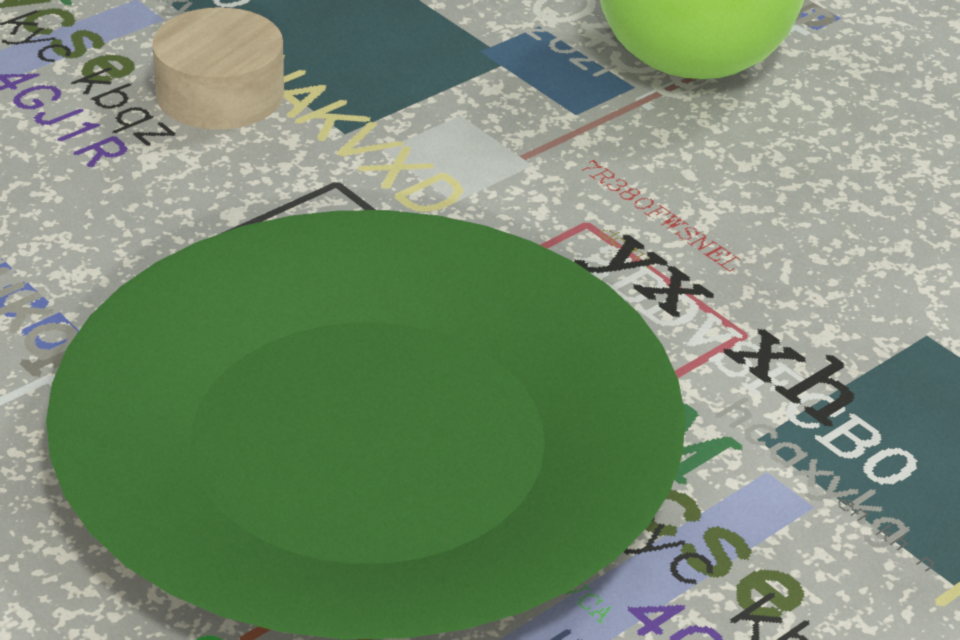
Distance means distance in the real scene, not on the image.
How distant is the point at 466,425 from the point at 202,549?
8.8 cm

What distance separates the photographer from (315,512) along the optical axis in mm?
550

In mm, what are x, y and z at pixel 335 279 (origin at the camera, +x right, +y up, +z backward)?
(-42, 12, -616)

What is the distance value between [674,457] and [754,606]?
4.5cm

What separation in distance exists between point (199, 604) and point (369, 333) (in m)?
0.124

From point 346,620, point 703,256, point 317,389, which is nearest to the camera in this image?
point 346,620

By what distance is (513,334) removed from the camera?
0.603 metres

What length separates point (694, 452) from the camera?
1.901ft

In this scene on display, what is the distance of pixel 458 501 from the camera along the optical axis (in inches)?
21.87

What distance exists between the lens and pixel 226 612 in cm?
50.5

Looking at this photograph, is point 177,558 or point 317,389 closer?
point 177,558

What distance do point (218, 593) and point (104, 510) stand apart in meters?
0.041

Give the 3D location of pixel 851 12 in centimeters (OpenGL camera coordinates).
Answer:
(13.4, 11.1, -76.2)

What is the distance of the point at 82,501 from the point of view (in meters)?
0.532

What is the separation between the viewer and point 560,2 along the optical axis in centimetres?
75.9

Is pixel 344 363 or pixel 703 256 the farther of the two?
pixel 703 256

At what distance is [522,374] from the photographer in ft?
1.950
